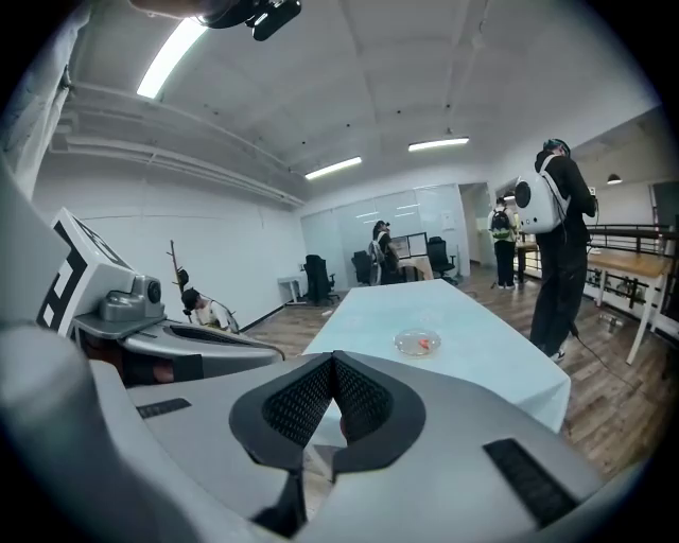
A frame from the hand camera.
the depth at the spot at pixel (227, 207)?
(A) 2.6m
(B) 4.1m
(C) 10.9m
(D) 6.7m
(A)
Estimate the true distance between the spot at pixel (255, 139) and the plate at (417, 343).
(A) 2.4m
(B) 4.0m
(B)
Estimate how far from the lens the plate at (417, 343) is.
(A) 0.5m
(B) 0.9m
(A)
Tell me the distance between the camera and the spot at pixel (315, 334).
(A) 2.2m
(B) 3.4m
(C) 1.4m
(A)
